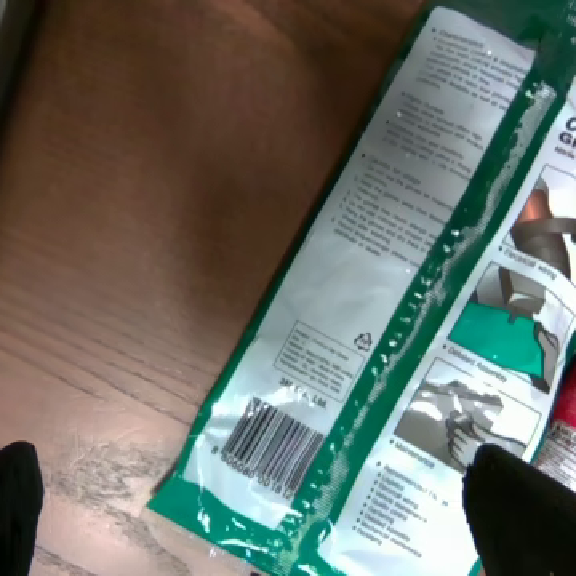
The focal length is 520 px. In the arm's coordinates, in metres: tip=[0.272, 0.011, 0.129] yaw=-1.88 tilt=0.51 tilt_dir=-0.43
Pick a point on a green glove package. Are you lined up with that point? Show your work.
Green glove package: pixel (543, 112)
Going straight down, the gripper lands at: (223, 385)
Error right in the picture ≈ 0.136 m
Error up in the picture ≈ 0.118 m
Picture right, in the arm's axes = (cos(yaw), sin(yaw)) = (cos(-1.88), sin(-1.88)) = (-0.304, -0.953)
Picture up, in the arm's axes = (-sin(yaw), cos(yaw)) = (0.953, -0.304)
Move = error right × picture right + error up × picture up = 0.136 × (-0.304, -0.953) + 0.118 × (0.953, -0.304) = (0.071, -0.165) m
Goal = tip + move = (0.272, 0.011) + (0.071, -0.165) = (0.343, -0.154) m
Length of the move = √(0.071² + (-0.165)²) = 0.180 m
Lined up (within 0.02 m)? 0.180 ≥ 0.02, so no
